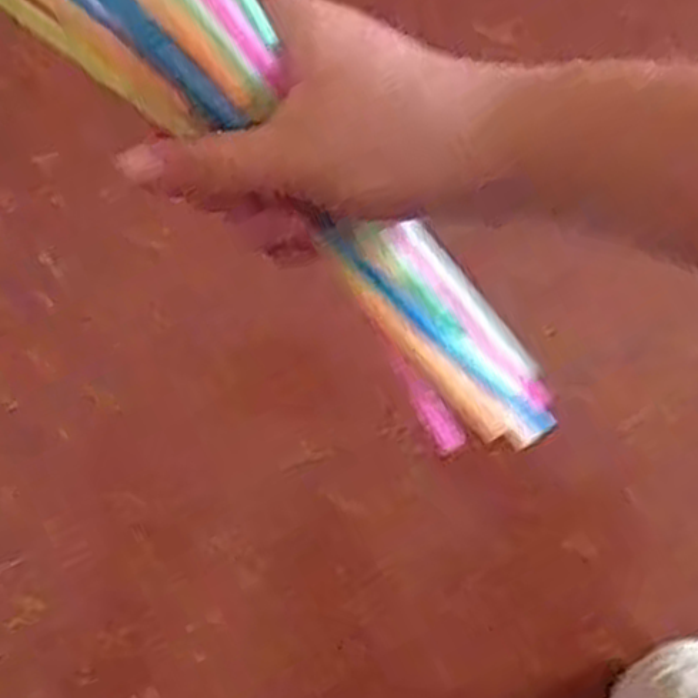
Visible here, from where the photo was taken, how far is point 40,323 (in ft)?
2.04

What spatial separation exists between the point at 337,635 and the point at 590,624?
139 millimetres

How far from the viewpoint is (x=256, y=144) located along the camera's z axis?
348mm

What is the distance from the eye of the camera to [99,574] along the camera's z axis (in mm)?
609

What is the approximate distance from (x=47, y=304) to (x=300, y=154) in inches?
12.63

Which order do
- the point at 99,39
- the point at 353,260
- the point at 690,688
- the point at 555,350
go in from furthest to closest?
1. the point at 555,350
2. the point at 690,688
3. the point at 353,260
4. the point at 99,39

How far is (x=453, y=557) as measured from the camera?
631 millimetres

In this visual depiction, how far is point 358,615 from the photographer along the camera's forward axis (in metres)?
0.63

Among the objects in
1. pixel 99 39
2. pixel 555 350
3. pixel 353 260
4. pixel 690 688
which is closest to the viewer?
pixel 99 39

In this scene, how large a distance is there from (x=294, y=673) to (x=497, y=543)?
134 millimetres

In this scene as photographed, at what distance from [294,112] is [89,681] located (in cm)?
36.8

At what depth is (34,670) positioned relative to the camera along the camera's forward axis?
58.2cm

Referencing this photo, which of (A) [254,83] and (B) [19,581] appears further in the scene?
(B) [19,581]

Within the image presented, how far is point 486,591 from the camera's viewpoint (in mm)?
628

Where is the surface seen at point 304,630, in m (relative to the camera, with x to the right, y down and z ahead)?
(-0.025, 0.157, 0.626)

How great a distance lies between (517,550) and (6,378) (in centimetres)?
29.8

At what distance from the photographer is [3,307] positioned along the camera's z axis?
619mm

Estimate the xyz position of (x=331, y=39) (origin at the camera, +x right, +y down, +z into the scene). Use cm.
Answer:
(-0.5, -9.5, 35.4)

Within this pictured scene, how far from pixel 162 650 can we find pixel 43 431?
13.6cm

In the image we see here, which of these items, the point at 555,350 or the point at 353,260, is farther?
the point at 555,350

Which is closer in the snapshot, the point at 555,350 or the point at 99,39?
the point at 99,39

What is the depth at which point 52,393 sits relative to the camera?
61.9 cm

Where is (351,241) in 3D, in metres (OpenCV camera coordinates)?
(0.001, -0.036, 0.386)
